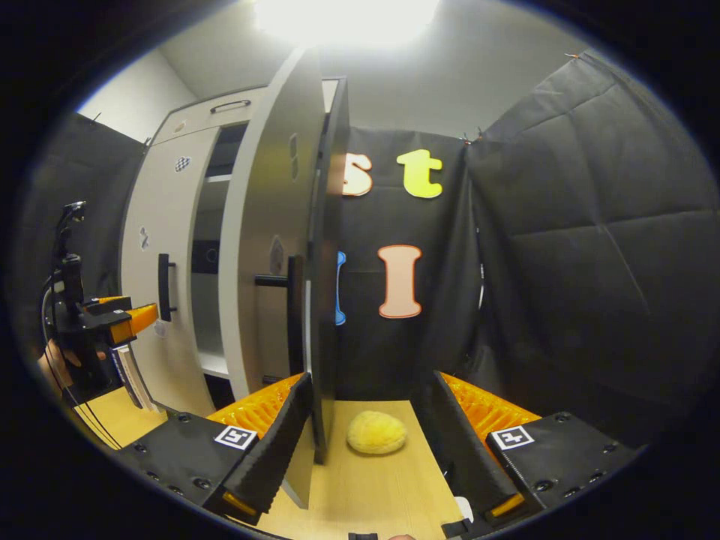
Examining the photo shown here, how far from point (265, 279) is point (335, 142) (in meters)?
0.38

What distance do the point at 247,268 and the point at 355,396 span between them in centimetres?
100.4

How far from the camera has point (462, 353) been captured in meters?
0.88

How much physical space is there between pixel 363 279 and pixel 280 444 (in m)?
0.86

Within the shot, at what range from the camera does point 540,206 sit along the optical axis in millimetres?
487

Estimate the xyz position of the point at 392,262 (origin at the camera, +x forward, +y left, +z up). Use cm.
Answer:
(94.0, -12.9, 3.5)

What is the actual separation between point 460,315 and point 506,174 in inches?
25.31

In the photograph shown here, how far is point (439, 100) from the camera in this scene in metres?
0.99

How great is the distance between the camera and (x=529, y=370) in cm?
51.2

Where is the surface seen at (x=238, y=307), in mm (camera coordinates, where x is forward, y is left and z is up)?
(140, 79, -27)

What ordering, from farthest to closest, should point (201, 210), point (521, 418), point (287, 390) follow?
point (201, 210), point (287, 390), point (521, 418)

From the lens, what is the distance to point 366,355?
0.93 metres

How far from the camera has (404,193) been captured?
0.95m

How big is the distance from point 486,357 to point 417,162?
0.99 meters

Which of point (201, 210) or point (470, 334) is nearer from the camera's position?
point (201, 210)

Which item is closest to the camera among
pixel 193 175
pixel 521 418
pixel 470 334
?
pixel 521 418

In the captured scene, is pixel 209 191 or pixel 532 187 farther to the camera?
pixel 532 187

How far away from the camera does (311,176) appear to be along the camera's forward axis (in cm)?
35.1

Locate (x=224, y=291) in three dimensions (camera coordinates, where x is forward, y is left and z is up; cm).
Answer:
(13.7, 8.8, -1.5)

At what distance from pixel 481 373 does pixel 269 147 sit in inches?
40.32

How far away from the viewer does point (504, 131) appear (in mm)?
627

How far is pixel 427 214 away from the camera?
95.1 cm

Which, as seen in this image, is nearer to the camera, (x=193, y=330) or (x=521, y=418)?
(x=521, y=418)
